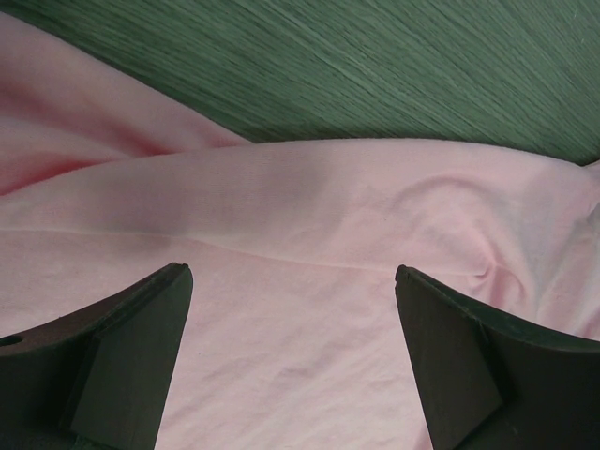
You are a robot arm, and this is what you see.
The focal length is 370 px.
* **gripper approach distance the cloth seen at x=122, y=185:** 2.6 cm
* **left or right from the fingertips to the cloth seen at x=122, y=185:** Left
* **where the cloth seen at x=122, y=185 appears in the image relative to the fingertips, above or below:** Above
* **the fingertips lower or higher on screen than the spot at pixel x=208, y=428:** Higher
